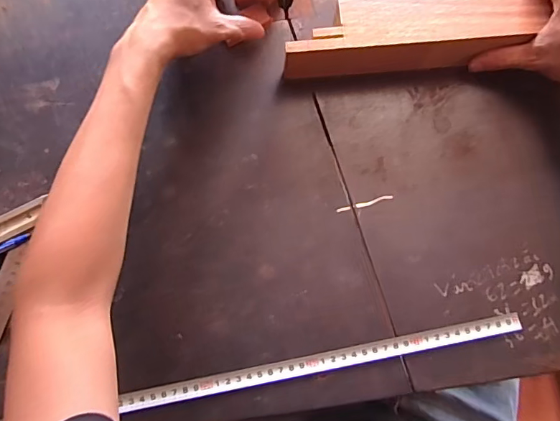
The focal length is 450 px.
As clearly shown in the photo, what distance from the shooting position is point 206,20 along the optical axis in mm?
420

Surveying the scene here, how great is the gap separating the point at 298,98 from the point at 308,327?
0.771 feet

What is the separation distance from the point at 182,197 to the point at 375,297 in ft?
0.70

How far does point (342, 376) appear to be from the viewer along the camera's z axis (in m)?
0.43

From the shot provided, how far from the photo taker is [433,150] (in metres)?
0.47

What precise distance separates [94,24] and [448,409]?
1.964 feet

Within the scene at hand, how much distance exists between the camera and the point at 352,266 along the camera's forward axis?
0.45 m

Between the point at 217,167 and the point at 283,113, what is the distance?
0.09 m

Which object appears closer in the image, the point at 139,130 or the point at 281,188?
the point at 139,130

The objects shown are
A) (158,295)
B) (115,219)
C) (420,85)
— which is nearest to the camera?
(115,219)

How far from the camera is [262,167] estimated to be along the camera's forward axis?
46.4cm

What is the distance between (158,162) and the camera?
459mm

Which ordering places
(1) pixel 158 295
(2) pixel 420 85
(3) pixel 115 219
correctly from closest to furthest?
(3) pixel 115 219 < (1) pixel 158 295 < (2) pixel 420 85

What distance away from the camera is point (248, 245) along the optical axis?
44.5 centimetres

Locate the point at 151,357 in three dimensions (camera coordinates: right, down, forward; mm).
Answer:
(-119, 135, 419)

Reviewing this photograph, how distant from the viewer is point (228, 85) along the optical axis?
0.49 m

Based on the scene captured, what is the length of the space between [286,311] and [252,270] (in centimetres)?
5.1

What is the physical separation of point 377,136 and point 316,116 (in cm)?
6.7

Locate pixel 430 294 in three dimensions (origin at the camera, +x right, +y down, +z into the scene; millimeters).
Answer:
(144, 80, 443)

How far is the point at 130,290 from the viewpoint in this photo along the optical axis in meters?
0.43

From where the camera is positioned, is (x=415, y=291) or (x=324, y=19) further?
(x=324, y=19)

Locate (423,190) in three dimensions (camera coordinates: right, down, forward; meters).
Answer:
(0.144, -0.021, 0.462)
